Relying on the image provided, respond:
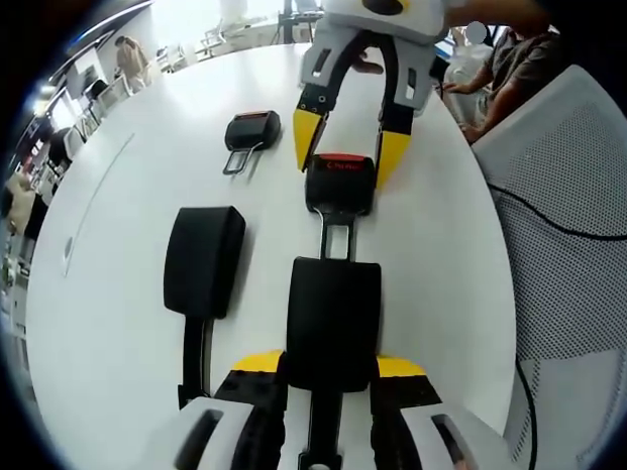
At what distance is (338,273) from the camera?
114 mm

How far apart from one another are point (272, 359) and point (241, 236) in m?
0.091

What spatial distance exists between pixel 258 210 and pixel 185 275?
7.8cm

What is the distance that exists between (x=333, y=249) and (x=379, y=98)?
246 mm

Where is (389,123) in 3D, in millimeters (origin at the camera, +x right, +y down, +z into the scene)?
(54, -84, 136)

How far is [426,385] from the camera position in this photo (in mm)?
63

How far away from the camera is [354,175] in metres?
0.147

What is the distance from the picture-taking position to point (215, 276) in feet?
0.396

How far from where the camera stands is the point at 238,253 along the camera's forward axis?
148 millimetres

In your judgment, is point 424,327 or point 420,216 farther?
point 420,216

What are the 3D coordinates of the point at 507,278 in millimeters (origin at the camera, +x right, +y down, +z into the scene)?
(180, 36, 134)

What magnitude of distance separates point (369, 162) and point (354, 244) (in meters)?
0.063

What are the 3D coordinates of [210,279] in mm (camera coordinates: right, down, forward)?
(-64, 26, 118)

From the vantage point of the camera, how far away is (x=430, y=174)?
185 mm

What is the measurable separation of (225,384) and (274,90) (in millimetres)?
350

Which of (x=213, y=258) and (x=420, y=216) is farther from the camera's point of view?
(x=420, y=216)

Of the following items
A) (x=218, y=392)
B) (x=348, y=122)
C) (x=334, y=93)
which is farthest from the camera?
(x=348, y=122)

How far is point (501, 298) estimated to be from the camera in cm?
12.7

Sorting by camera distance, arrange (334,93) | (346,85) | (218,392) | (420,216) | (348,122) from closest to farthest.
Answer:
(218,392) < (334,93) < (420,216) < (348,122) < (346,85)

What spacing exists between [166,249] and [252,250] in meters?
0.086

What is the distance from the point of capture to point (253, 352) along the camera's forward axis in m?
0.121

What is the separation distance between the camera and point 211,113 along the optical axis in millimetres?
252
